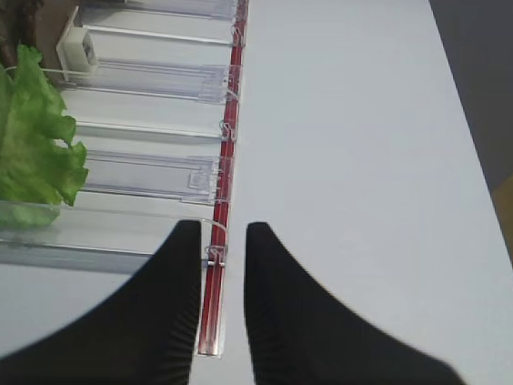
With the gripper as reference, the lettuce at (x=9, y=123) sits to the left.
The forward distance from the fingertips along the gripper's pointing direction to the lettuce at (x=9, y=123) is 6 inches.
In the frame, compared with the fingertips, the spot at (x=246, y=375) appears lower.
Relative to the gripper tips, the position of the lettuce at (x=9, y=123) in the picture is higher.
